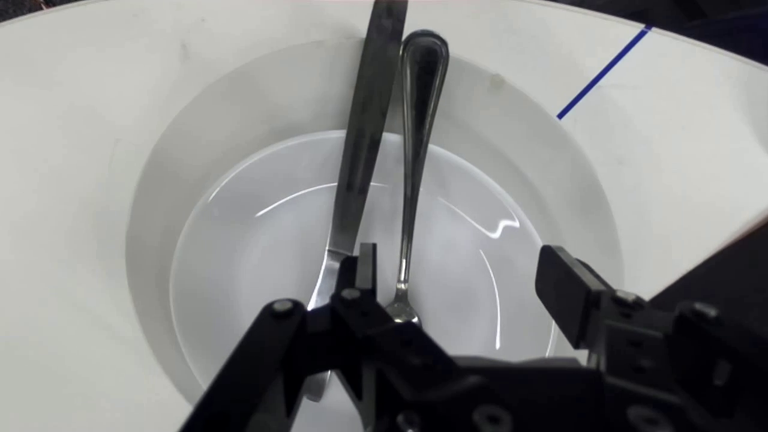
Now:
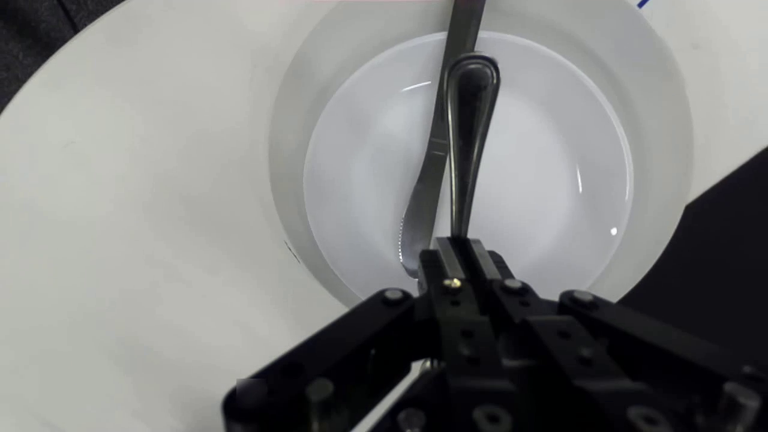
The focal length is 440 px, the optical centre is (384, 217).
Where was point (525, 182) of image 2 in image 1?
[439, 297]
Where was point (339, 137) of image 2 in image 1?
[215, 240]
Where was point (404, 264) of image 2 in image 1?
hidden
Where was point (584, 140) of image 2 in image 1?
[502, 256]
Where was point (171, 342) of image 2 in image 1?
out of view
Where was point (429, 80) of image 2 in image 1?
[326, 183]
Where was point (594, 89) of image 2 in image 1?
[511, 203]
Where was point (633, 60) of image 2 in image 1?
[552, 176]
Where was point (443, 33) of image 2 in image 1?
[341, 131]
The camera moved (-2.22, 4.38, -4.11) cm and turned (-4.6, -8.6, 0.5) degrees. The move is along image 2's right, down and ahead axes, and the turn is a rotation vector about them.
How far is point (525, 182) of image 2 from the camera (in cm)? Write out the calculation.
In image 1: (439, 297)
Lens distortion: small
Without the rotation = (439, 297) rotated by (4.6, 8.6, -0.5) degrees = (507, 262)
Parallax in y = 262 − 182 = 80 px
Pixels from centre = 262 − 217 = 45 px
Depth = (focal length × move down − pixels from centre × move ahead) ÷ parallax = (440 × 4.38 − 45 × (-4.11)) ÷ 80 = (1927.2 − (-184.95)) ÷ 80 = 2112.15 ÷ 80 = 26.4 cm
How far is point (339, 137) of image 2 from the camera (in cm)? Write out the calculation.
In image 1: (215, 240)
Lens distortion: small
Without the rotation = (215, 240) rotated by (4.6, 8.6, -0.5) degrees = (287, 205)
Parallax in y = 205 − 137 = 68 px
Pixels from centre = 205 − 217 = -12 px
Depth = (focal length × move down − pixels from centre × move ahead) ÷ parallax = (440 × 4.38 − (-12) × (-4.11)) ÷ 68 = (1927.2 − 49.32) ÷ 68 = 1877.88 ÷ 68 = 27.6 cm
